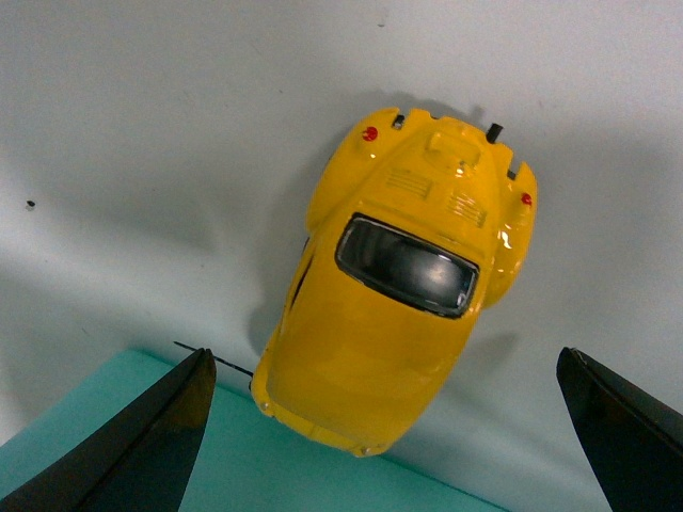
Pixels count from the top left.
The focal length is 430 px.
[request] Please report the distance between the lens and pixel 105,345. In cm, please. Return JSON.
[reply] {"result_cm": 16.4}
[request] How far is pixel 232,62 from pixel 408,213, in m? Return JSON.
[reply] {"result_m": 0.054}
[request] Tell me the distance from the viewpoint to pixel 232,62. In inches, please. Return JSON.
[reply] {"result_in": 3.7}
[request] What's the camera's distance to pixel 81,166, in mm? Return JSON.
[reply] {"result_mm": 121}
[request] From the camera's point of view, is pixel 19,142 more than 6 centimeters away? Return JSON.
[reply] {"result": true}
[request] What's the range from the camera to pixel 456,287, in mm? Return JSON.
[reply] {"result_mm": 78}
